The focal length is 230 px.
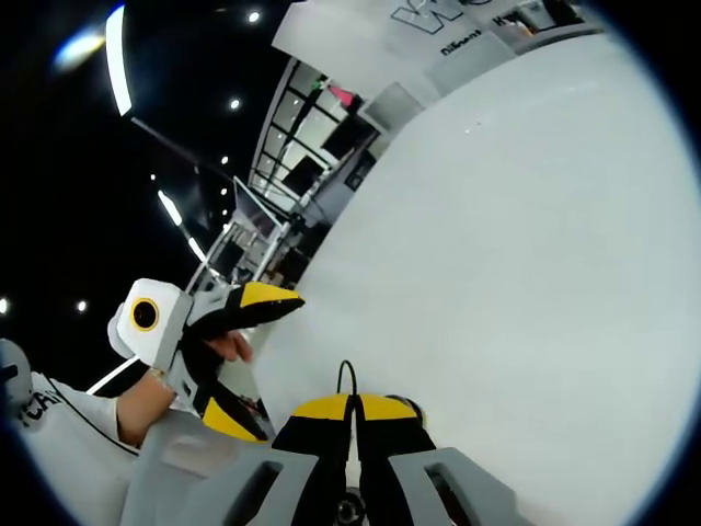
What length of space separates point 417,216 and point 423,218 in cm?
1.9

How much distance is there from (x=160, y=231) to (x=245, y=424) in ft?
13.977

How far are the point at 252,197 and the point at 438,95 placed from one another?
1.548 m

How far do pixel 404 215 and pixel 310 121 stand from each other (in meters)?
3.525

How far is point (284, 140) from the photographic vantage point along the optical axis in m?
3.422

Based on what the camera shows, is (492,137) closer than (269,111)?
Yes

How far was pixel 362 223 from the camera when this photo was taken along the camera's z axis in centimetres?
48.5

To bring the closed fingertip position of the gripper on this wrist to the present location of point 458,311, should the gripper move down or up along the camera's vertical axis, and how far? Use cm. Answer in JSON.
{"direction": "up", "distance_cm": 3.6}

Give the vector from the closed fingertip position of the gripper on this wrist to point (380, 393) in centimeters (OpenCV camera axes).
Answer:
(1.9, 3.5, 5.0)

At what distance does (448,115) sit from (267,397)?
0.797 m

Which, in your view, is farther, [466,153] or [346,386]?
[466,153]

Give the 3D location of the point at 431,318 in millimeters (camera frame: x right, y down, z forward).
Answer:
(65, 33, 184)

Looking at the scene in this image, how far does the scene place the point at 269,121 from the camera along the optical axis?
2953 millimetres

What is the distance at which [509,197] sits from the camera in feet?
0.579

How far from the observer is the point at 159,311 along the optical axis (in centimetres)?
14.4

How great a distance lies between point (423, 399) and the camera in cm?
14.2

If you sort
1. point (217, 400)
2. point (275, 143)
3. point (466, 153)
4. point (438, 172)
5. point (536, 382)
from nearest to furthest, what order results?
point (536, 382)
point (217, 400)
point (466, 153)
point (438, 172)
point (275, 143)

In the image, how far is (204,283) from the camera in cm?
479.1

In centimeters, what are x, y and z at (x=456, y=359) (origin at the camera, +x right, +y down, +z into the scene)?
(7.1, 5.6, 14.1)

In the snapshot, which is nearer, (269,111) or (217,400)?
(217,400)

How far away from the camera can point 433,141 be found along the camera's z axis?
1.466 feet

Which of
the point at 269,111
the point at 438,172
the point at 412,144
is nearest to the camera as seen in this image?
the point at 438,172

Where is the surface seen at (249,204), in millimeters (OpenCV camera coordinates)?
(-367, -262, 727)

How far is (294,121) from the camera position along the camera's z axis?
116.83 inches

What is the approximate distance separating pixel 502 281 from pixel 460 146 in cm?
30.2

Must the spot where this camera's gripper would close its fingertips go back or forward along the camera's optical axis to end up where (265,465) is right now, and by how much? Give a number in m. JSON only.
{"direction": "back", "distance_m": 0.080}

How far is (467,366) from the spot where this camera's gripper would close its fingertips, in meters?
0.071
